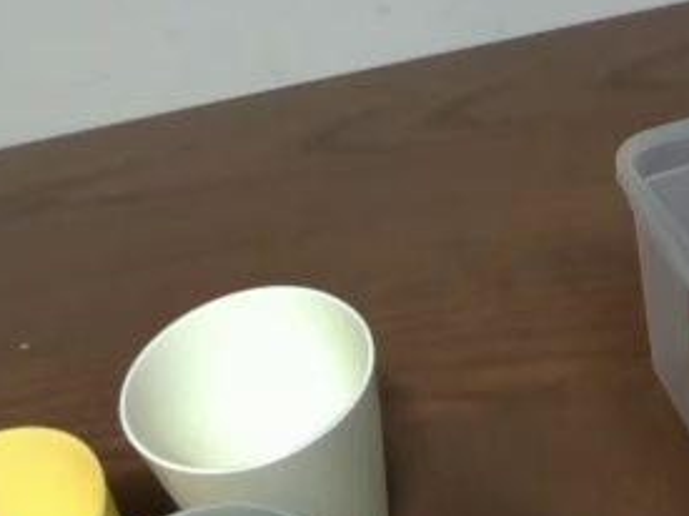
<question>From this vantage point, how far off is the spot at (x=607, y=214)? Report lengths in cm. Just the number.</question>
<answer>41.0</answer>
<question>If you measured from the camera, would the spot at (x=111, y=376) or the spot at (x=291, y=231) be closer?</question>
<answer>spot at (x=111, y=376)</answer>
<question>Quick one: depth of the spot at (x=607, y=26)? Report lengths in cm. Just the number.</question>
<answer>56.7</answer>
<question>I wonder if the spot at (x=136, y=314) is further away from the camera than the spot at (x=291, y=106).</question>
<answer>nope</answer>
<question>How far off is the spot at (x=607, y=26) from the spot at (x=291, y=231)? Report lengths in cm. Just the number.</question>
<answer>28.5</answer>
